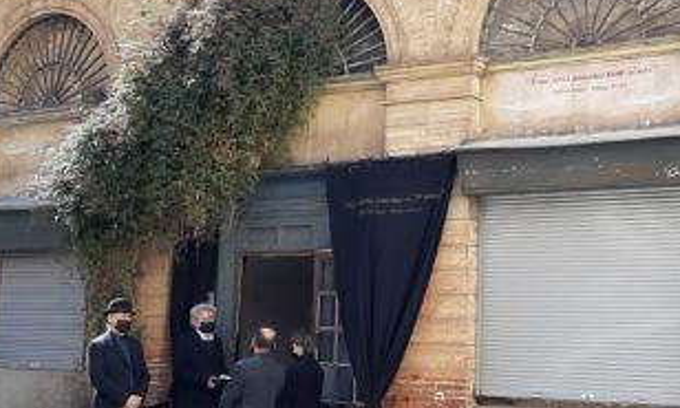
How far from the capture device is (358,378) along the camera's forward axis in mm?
9368

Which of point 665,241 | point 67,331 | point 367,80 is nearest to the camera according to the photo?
point 665,241

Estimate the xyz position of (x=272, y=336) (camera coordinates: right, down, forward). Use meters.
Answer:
(-0.53, 1.05, 8.78)

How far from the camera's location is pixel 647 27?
8.67 m

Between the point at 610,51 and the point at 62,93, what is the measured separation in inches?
259

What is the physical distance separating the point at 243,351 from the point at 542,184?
378 centimetres

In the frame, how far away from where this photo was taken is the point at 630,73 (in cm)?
863

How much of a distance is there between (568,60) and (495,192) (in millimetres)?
1269

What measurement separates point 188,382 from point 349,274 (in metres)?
1.96

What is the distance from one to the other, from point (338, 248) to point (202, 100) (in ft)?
6.52

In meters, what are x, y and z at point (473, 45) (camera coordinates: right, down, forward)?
(1.16, -1.39, 9.37)

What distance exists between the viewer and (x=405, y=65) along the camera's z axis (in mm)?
9727

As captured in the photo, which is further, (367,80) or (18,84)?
(18,84)

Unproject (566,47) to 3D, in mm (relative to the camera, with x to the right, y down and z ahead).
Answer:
(1923, -1335, 9073)

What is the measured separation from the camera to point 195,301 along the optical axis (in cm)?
1106

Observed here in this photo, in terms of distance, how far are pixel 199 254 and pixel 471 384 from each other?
3347mm

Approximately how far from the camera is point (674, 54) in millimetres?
8411

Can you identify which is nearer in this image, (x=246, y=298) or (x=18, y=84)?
(x=246, y=298)

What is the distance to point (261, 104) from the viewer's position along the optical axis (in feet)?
33.3

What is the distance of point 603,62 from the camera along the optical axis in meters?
8.76

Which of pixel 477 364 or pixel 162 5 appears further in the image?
pixel 162 5

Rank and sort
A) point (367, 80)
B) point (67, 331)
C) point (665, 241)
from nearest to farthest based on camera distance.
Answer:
point (665, 241) → point (367, 80) → point (67, 331)

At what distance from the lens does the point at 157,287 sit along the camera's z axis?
11094 millimetres
